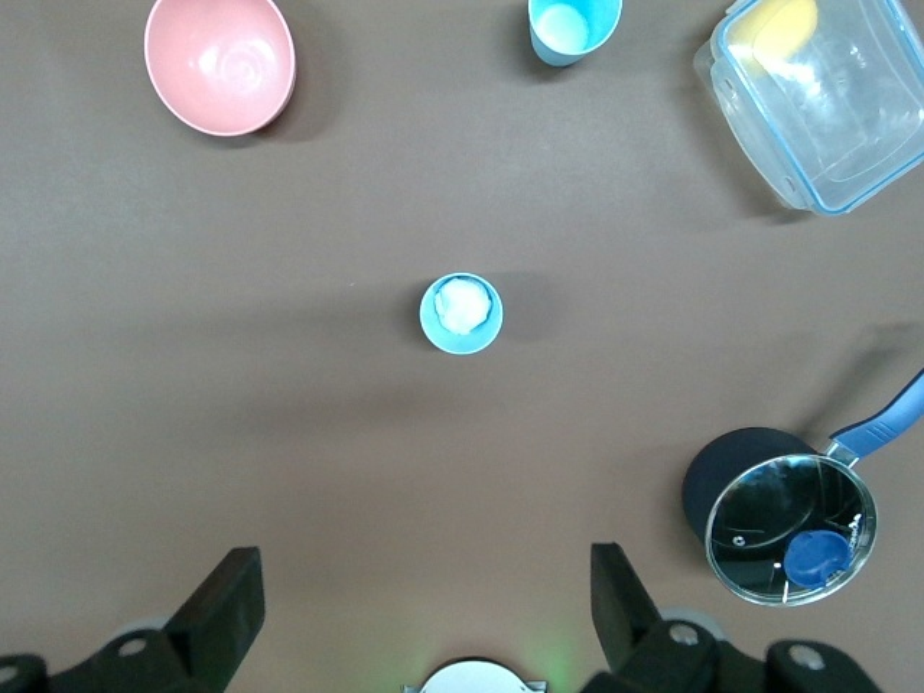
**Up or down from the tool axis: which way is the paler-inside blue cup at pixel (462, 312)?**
up

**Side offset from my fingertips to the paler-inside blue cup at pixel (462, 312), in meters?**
0.012 m right

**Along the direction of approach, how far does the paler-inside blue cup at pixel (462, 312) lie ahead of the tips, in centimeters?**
about 41.2 cm

